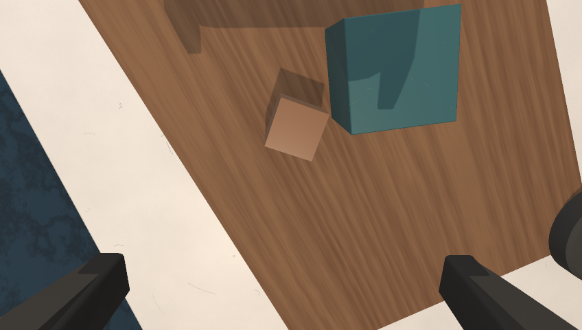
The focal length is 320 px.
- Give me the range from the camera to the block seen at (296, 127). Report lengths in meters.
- About 0.201 meters from the camera.
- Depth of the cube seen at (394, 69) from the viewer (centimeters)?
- 16.7 centimeters or so.
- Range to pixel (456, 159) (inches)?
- About 9.8 inches.
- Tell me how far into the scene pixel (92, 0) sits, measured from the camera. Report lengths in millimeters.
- Pixel (92, 0) sits about 200 millimeters away.
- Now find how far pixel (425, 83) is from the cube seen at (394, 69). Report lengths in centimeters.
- approx 2.0 centimeters
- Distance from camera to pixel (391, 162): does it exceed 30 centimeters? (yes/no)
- no
